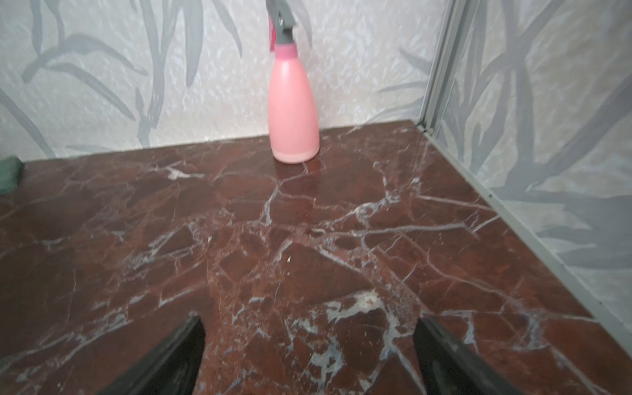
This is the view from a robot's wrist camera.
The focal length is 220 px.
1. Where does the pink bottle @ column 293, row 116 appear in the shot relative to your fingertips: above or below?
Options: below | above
above
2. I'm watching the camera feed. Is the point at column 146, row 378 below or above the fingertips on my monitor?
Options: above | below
below
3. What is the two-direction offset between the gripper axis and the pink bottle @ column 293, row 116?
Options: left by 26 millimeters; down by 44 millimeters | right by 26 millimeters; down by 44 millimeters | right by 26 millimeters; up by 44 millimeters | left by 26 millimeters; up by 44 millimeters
left by 26 millimeters; up by 44 millimeters
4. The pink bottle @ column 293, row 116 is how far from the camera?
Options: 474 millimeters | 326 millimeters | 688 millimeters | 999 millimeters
326 millimeters
